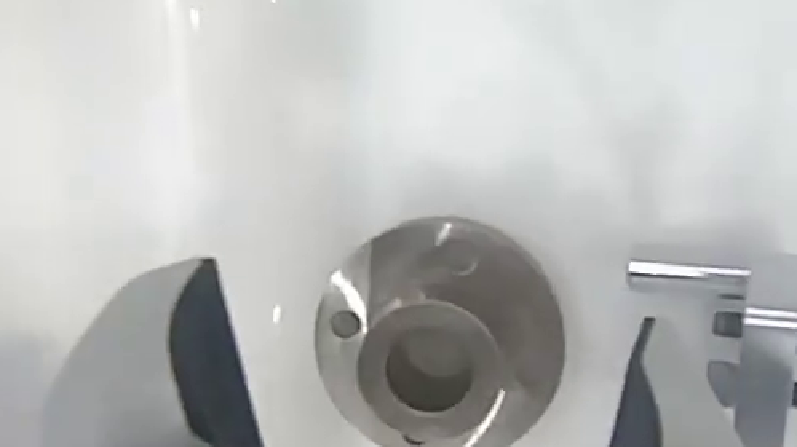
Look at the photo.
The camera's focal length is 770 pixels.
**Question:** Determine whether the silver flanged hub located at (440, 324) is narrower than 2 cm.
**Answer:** nope

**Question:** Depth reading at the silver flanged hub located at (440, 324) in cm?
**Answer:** 15.6 cm

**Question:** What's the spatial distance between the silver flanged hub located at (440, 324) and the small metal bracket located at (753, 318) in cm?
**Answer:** 6.1 cm

